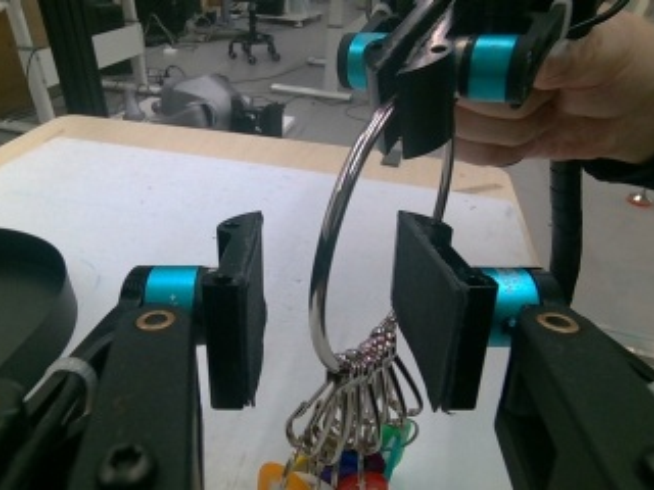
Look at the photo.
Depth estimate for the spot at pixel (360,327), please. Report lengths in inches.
I'd estimate 11.2 in.
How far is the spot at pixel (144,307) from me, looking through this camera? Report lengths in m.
It's about 0.074 m away.
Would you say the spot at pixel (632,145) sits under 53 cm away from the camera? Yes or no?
yes
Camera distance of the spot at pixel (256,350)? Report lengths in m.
Depth: 0.094 m.
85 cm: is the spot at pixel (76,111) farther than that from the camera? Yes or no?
yes
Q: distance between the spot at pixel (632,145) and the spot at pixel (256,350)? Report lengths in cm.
About 22.2 cm.
